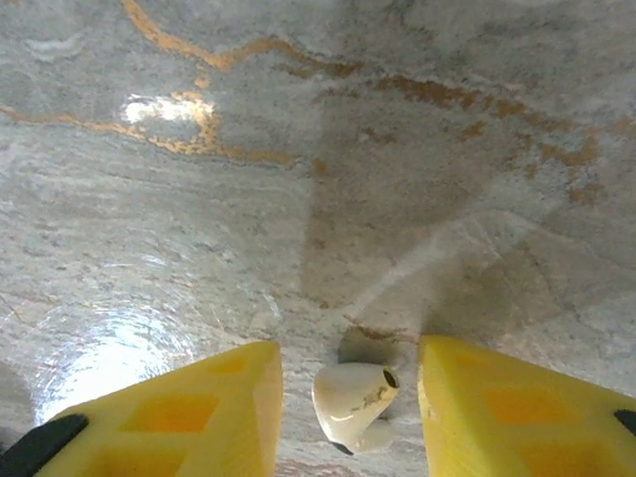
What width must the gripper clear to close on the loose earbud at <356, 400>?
1.4 centimeters

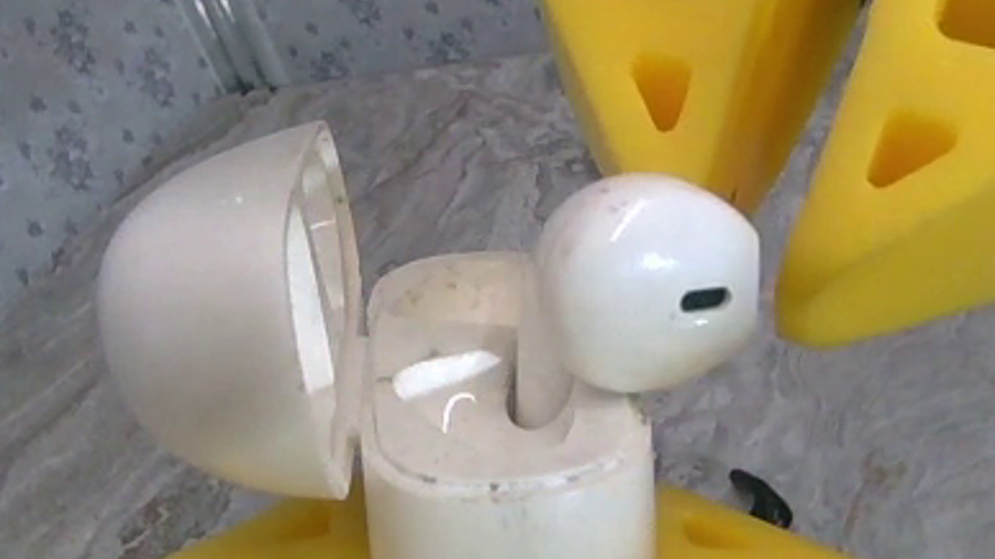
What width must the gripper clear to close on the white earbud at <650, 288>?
1.5 centimeters

